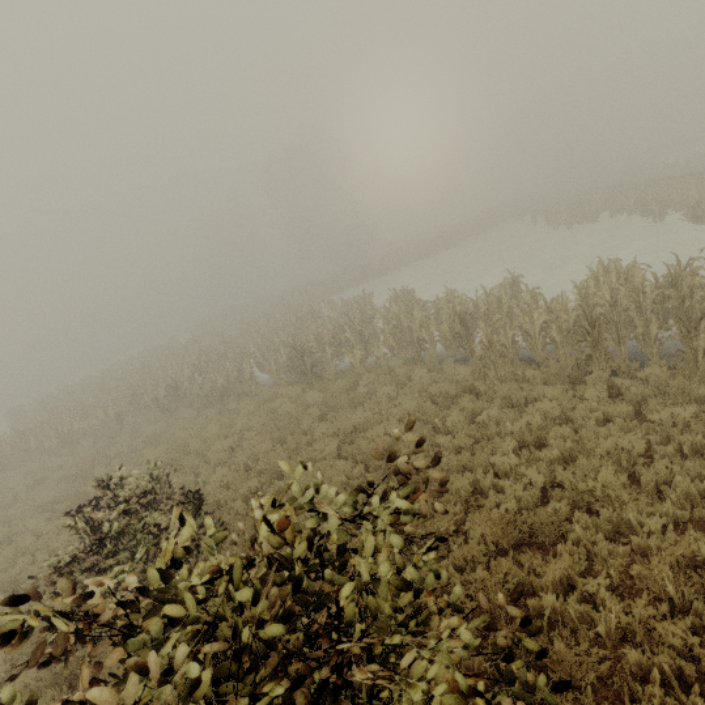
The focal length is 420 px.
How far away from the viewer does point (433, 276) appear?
3253 centimetres

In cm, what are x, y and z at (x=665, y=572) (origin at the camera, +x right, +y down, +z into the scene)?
(343, 241, 442)

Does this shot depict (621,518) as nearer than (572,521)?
Yes

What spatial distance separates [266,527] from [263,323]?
30.2m

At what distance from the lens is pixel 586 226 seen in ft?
96.8

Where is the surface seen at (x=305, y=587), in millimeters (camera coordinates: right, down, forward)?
(-311, 1569, 2767)

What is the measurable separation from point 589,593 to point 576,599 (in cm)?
42

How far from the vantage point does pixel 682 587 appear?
4356 millimetres

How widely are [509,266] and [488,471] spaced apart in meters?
21.6

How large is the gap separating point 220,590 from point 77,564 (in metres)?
4.38

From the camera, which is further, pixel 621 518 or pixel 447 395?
pixel 447 395

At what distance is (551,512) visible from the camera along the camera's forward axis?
5913mm

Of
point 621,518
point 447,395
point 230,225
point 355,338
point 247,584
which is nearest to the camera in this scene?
point 247,584

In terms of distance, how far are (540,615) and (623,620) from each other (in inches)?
42.9

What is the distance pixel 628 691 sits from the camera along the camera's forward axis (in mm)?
3917

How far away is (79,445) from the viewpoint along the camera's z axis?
20.7 meters

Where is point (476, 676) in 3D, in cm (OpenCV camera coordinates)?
(93, 241, 303)

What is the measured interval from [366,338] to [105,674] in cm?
1306

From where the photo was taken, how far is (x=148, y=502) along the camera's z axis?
7313 mm

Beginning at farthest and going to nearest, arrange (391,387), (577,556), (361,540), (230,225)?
(230,225) > (391,387) > (577,556) > (361,540)

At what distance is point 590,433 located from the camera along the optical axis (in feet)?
22.8

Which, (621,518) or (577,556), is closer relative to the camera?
(577,556)
